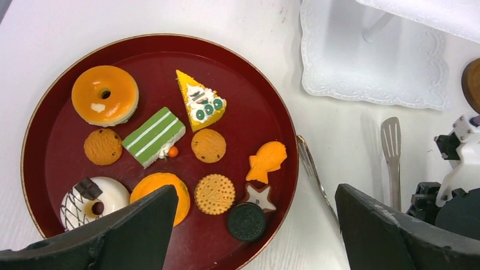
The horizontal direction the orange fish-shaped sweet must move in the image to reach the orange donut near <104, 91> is left.
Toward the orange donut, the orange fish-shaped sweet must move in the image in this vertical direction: up.
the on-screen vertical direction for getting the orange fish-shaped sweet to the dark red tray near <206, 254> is down
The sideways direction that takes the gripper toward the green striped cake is left.
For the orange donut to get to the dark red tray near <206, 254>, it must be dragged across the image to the right.
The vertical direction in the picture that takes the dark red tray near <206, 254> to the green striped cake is up.
